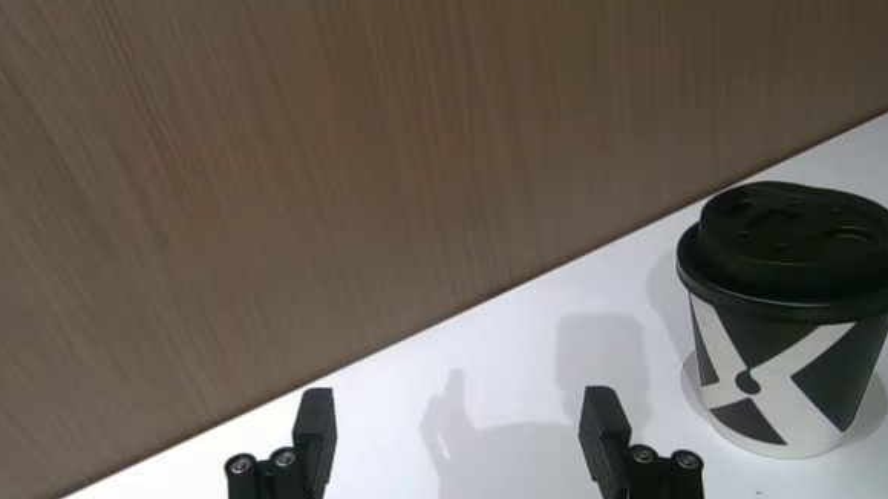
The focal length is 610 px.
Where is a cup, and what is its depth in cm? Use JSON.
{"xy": [789, 326], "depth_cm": 22.2}
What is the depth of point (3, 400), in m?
0.32
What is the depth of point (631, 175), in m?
0.47
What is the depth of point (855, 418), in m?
0.28
